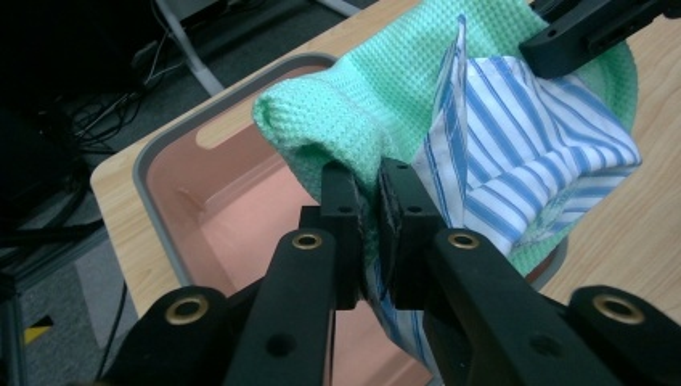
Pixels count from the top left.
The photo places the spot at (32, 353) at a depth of 963 millimeters.
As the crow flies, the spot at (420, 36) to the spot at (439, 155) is 53 millimeters.
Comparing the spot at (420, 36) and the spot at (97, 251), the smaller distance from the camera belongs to the spot at (420, 36).
